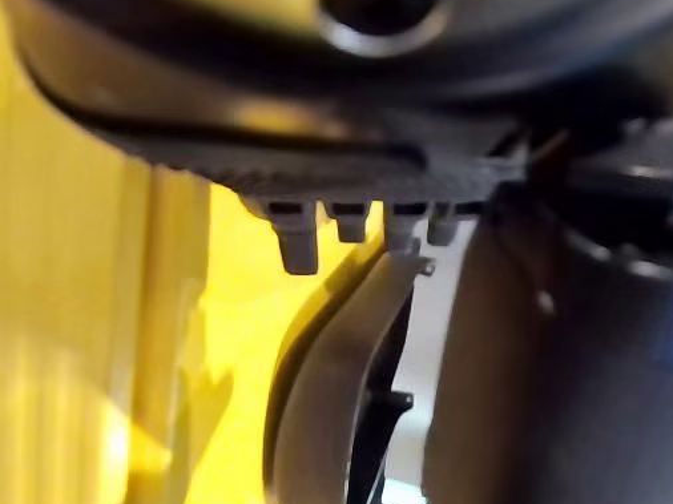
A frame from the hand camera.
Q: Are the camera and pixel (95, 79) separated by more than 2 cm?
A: Yes
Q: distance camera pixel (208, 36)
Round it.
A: 5 cm
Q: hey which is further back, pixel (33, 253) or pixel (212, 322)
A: Pixel (212, 322)
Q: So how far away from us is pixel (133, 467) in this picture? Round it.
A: 11 cm
